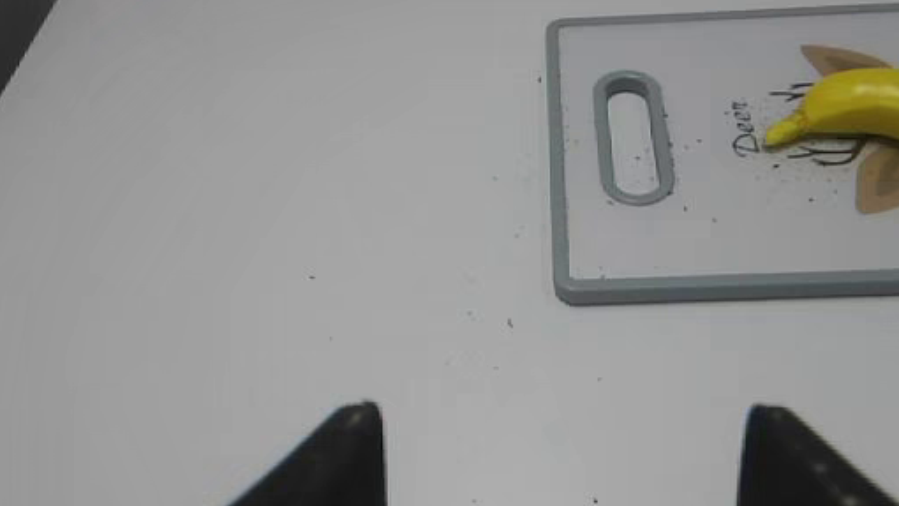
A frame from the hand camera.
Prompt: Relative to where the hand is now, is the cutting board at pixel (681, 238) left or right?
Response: Right

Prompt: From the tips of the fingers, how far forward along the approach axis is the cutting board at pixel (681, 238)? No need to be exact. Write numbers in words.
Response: Thirty-one centimetres

